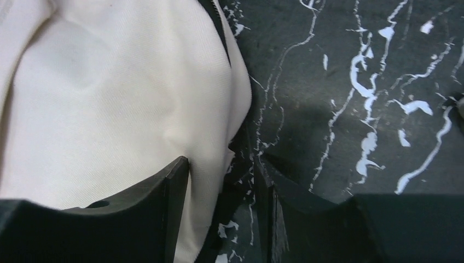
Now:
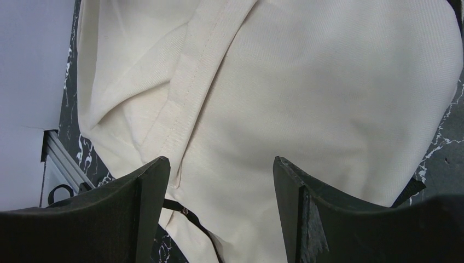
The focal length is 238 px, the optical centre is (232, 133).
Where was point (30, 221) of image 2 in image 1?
on the gripper
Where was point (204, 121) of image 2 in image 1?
[5, 169]
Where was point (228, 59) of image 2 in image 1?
[18, 88]
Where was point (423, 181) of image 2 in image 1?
hidden
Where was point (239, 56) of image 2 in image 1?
[29, 83]
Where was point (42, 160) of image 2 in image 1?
out of view
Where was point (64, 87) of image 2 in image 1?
out of view
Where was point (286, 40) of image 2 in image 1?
[79, 61]
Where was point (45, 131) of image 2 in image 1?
out of view
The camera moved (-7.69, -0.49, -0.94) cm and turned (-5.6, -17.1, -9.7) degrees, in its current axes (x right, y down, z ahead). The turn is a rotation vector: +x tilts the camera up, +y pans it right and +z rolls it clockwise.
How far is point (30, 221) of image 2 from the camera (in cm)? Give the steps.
In image 1: it moves with the camera, so can't triangulate
Depth by eye ≈ 4.6 cm
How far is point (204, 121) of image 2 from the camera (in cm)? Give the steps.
In image 1: (5, 169)
Lens distortion: small
Without the rotation = (5, 169) rotated by (5.6, 17.1, 9.7) degrees = (113, 115)
Shift in x = 113 - 204 = -91 px
Pixels from centre = 113 - 232 = -119 px
Depth = (focal length × move right - pixels from centre × move ahead) / shift = (238 × (-7.69) - (-119) × (-0.94)) / (-91) = (-1830.22 - 111.86) / (-91) = -1942.08 / (-91) = 21.3 cm
